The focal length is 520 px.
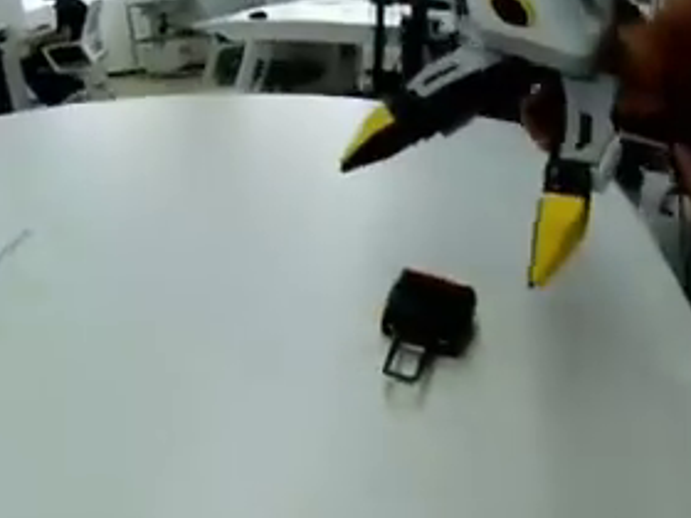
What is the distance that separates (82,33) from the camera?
328.2 centimetres

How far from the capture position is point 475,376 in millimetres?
285

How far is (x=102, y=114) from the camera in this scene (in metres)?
0.726

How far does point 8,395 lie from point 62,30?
13.475 feet

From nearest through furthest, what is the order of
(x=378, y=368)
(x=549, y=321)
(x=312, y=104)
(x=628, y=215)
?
(x=378, y=368), (x=549, y=321), (x=628, y=215), (x=312, y=104)

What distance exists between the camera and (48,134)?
26.16 inches

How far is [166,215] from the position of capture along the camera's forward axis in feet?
1.385

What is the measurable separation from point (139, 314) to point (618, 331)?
12.79 inches

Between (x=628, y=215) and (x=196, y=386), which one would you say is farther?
(x=628, y=215)

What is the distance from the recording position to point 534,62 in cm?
28.6

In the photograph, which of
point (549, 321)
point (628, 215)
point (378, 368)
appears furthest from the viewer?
point (628, 215)

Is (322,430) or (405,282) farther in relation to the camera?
(405,282)

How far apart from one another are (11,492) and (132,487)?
6.4 cm

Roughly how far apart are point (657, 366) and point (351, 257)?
23.1 centimetres

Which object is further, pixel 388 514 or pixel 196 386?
pixel 196 386

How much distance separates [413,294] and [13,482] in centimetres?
24.2

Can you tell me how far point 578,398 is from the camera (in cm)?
27.6

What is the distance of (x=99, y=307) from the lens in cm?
31.3

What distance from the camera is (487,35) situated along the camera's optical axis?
291 millimetres

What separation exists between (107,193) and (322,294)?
260mm

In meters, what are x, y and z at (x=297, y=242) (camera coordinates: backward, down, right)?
(-0.392, -0.012, -0.036)

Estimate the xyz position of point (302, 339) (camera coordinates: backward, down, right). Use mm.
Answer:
(-299, 46, -25)

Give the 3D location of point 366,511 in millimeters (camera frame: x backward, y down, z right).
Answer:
(-207, 108, 11)
